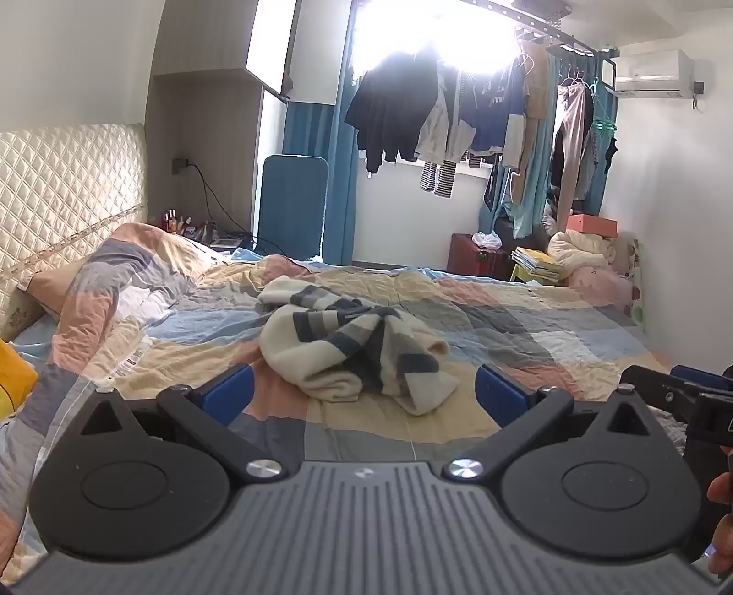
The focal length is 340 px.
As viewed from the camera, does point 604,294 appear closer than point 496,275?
Yes

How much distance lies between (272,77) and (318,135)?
775 millimetres

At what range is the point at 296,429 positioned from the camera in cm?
52.4

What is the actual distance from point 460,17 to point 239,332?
220.8 centimetres

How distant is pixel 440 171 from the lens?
2.124 meters

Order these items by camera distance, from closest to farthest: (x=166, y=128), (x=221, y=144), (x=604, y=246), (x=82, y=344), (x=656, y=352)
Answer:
(x=82, y=344)
(x=656, y=352)
(x=166, y=128)
(x=221, y=144)
(x=604, y=246)

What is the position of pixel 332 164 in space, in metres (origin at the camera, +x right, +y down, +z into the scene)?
(-0.257, -0.906, 2.407)

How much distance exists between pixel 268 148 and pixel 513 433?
2.061 meters

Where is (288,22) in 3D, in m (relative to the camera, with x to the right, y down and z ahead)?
(-0.464, -1.562, 1.532)

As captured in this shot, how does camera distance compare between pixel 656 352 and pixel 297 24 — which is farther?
pixel 297 24

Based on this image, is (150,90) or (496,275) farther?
(496,275)

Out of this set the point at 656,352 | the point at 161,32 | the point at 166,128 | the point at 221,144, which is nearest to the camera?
the point at 656,352

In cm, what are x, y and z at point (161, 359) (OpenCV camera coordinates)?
(-41.8, 14.6, 59.5)

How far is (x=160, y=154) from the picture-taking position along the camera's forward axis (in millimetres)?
1333

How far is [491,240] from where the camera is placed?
2.362 meters

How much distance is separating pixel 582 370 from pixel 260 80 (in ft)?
5.722

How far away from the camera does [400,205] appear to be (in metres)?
2.660

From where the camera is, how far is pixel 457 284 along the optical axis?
1.168 meters

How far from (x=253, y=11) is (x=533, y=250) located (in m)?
2.189

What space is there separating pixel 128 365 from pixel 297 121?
2190 millimetres

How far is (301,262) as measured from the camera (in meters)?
1.198

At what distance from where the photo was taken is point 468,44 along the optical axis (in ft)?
5.612

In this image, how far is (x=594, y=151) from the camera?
163.7 centimetres
